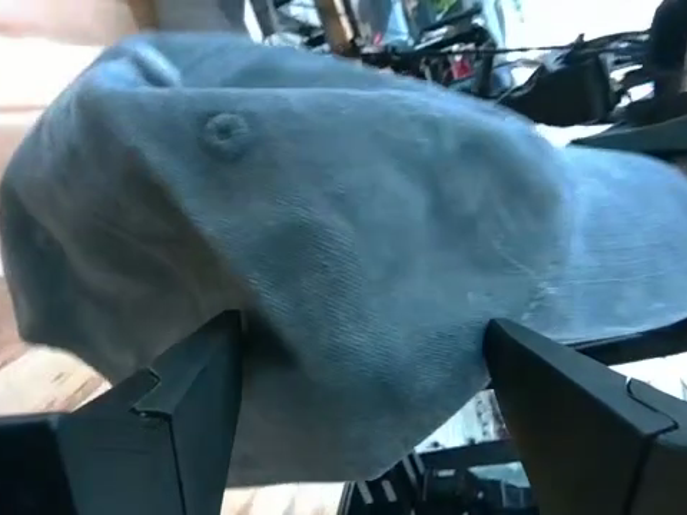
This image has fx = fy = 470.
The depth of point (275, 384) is 100 mm.
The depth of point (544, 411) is 81 mm.
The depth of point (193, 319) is 113 mm.
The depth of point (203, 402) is 66 mm.
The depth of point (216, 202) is 96 mm.
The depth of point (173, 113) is 96 mm.
